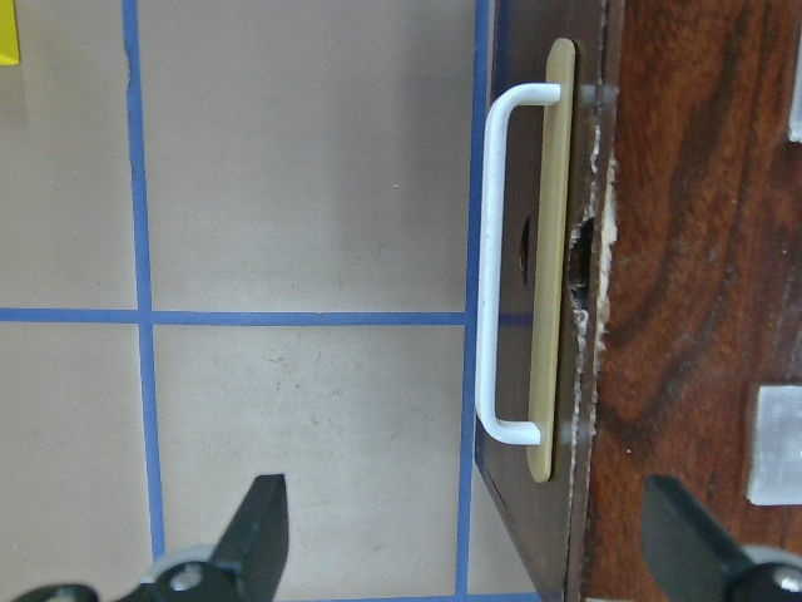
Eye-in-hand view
- Needed: the hand-frame displacement taking the fingertips to the white handle.
a) right: 3.7 cm, up: 10.6 cm and forward: 12.5 cm
b) right: 3.7 cm, down: 10.6 cm and forward: 12.5 cm
c) left: 3.7 cm, down: 10.6 cm and forward: 12.5 cm
d) left: 3.7 cm, up: 10.6 cm and forward: 12.5 cm
- a)
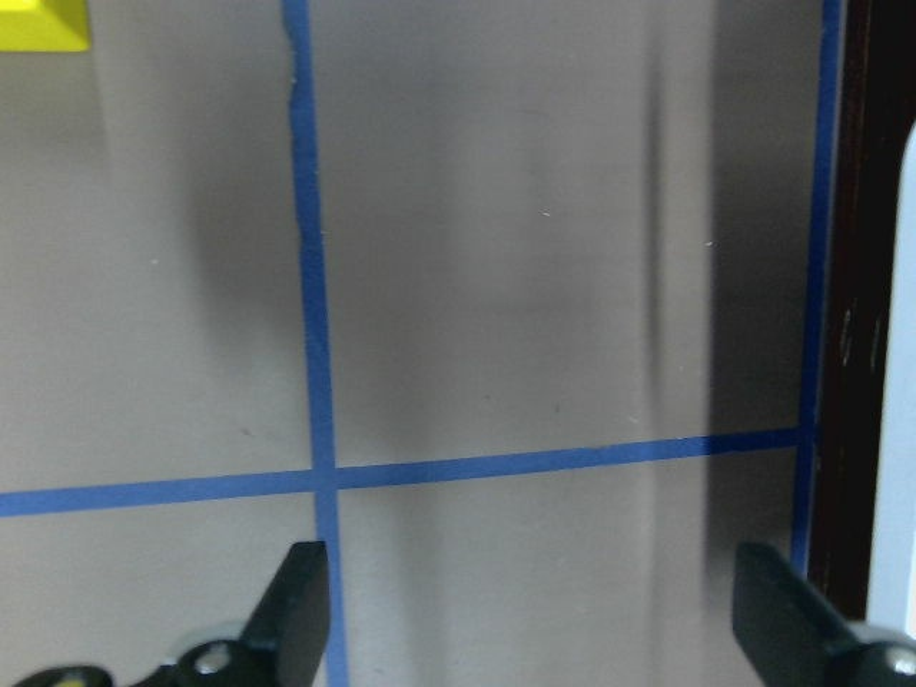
- Needed: the hand-frame displacement taking the fingertips to the block.
a) right: 15.7 cm, down: 12.8 cm and forward: 8.5 cm
b) right: 15.7 cm, up: 12.8 cm and forward: 8.5 cm
c) left: 15.7 cm, up: 12.8 cm and forward: 8.5 cm
d) left: 15.7 cm, down: 12.8 cm and forward: 8.5 cm
- c)
